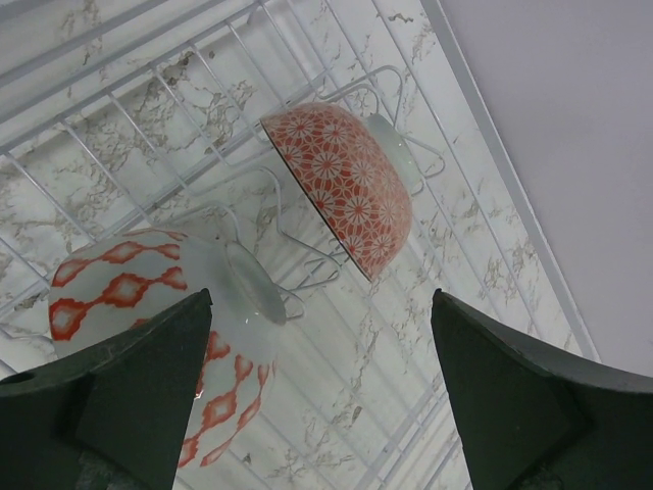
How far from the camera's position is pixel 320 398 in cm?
33.0

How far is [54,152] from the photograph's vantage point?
0.228 meters

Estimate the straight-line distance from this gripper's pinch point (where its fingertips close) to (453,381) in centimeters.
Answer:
5.4

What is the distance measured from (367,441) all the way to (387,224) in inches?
9.61

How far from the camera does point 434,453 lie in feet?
1.323

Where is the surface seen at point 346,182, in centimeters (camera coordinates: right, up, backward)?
(1.0, 3.0, -18.8)

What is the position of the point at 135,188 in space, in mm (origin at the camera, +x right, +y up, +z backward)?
(-120, 36, -252)

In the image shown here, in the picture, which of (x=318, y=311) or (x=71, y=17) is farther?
(x=318, y=311)

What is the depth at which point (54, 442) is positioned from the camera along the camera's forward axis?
6.4 centimetres

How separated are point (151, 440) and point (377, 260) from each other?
13.8cm

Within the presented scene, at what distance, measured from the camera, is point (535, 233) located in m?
0.480

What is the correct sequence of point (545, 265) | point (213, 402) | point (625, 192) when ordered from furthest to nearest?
point (545, 265)
point (625, 192)
point (213, 402)

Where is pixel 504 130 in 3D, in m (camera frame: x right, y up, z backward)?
(0.197, 0.127, -0.434)

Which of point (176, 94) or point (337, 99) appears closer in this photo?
point (176, 94)

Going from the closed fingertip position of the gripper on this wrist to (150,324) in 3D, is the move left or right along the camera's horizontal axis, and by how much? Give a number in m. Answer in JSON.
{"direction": "left", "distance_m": 0.046}

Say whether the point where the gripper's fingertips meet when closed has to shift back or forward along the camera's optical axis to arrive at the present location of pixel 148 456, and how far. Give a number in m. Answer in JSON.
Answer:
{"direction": "back", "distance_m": 0.052}

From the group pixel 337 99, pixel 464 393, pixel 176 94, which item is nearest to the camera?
pixel 464 393

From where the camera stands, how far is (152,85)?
254 millimetres

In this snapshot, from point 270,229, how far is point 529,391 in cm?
24.1

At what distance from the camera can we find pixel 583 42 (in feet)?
1.078

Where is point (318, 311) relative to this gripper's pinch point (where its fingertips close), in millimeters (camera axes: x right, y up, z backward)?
(-3, -33, -177)

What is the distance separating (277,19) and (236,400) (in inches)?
10.59

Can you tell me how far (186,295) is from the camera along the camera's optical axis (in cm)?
15.3

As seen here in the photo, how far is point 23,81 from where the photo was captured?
220 millimetres

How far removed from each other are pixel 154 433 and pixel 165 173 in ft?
0.644

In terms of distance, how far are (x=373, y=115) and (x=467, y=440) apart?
0.552 feet
